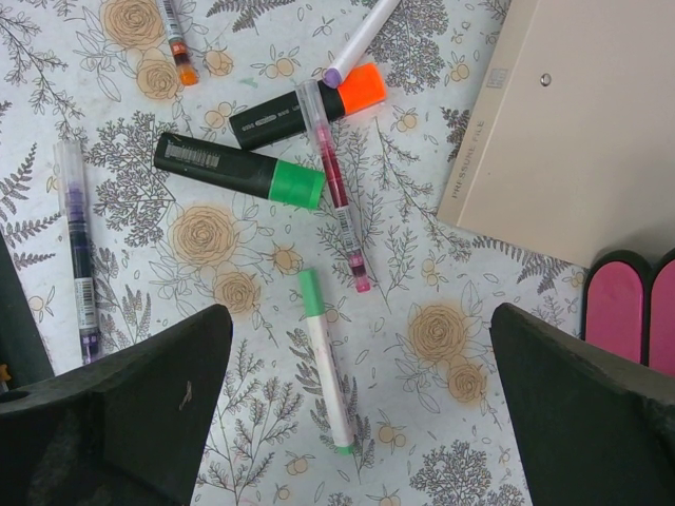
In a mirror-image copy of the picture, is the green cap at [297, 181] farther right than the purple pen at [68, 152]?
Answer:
no
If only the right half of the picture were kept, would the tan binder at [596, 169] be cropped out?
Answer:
no
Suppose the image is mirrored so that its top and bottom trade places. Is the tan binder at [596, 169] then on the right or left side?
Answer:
right
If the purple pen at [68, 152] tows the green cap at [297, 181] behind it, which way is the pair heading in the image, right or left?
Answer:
left
